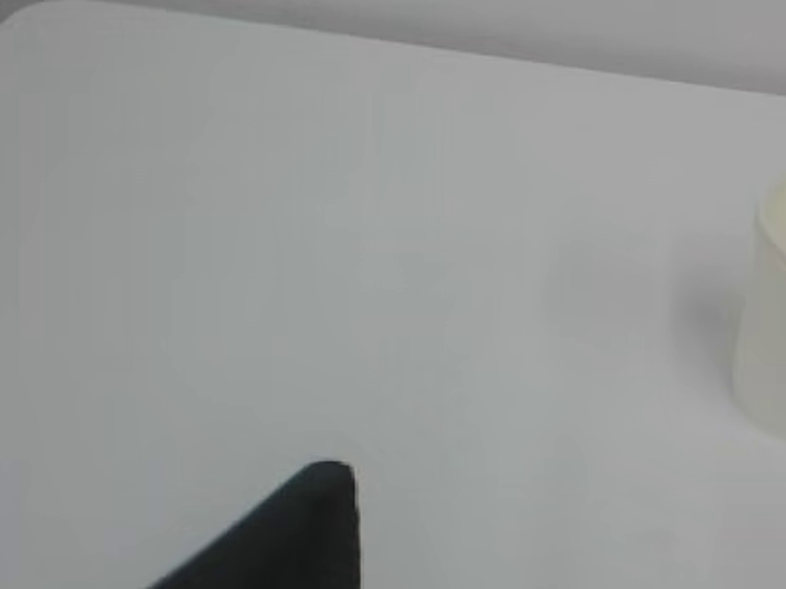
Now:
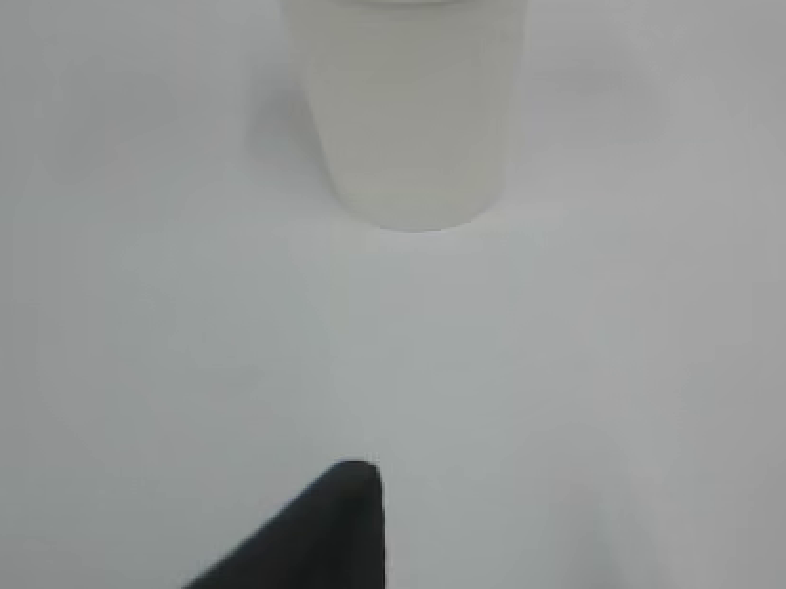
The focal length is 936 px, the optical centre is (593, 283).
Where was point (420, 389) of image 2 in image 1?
out of view
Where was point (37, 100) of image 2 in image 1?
[518, 259]
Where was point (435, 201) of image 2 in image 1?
out of view
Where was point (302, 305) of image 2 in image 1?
[697, 489]
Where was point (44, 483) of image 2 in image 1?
[518, 584]
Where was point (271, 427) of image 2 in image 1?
out of view
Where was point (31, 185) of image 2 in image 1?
[513, 333]
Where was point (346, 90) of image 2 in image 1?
[779, 342]
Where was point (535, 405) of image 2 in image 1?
out of view
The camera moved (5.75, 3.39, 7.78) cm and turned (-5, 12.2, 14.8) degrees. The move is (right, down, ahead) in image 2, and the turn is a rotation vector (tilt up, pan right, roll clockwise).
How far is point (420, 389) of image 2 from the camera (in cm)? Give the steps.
In image 1: out of view, so can't triangulate
Depth ≈ 23.4 cm
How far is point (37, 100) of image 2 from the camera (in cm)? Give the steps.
In image 1: (518, 259)
Lens distortion: small
With the camera's turn undone = (518, 259) rotated by (5, -12.2, -14.8) degrees = (297, 222)
Shift in x = 297 - 37 = 260 px
Pixels from centre = 297 - 593 = -296 px
Depth = (focal length · move right - pixels from centre · move ahead) / shift = (936 · 5.75 - (-296) · 7.78) / 260 = (5382 - (-2302.88)) / 260 = 7684.88 / 260 = 29.6 cm
